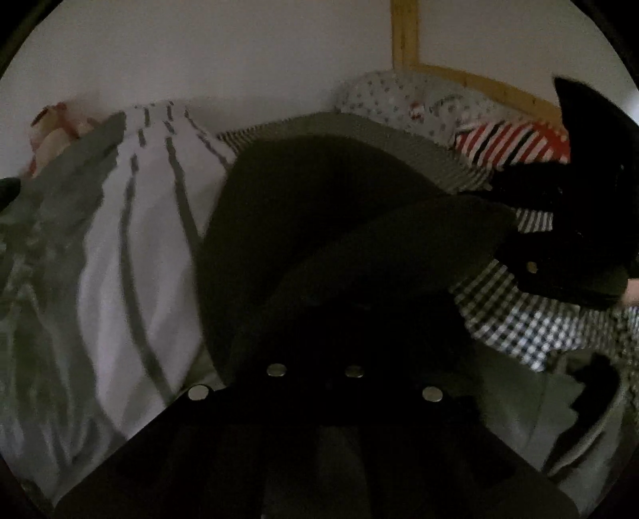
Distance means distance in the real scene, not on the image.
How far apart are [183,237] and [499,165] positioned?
0.620 meters

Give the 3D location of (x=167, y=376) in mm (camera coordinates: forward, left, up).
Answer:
(118, 94, -69)

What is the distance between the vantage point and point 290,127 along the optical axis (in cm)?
66.3

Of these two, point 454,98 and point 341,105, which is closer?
point 454,98

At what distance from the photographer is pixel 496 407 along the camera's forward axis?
0.117 metres

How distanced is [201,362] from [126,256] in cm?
9.4

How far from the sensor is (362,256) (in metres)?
0.136

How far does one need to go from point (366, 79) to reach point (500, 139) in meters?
0.532

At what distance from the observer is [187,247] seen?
0.155 meters

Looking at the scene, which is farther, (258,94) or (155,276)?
(258,94)

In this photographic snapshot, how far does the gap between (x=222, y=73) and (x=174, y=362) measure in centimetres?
84.8

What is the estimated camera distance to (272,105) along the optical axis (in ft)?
2.385

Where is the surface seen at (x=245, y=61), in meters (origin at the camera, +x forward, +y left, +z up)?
(0.576, 0.248, 0.677)

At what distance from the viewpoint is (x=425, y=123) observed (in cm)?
54.4

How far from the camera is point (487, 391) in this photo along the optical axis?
0.414ft

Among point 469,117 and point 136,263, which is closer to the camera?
point 136,263

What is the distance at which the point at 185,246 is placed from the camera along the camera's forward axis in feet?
0.507

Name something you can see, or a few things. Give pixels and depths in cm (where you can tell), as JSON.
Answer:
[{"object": "dotted pillow", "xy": [399, 95], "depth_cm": 59.5}, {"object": "checked bed cover", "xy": [511, 319]}, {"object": "red striped cloth", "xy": [511, 144], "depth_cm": 39.6}, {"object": "large dark olive garment", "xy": [319, 191]}]
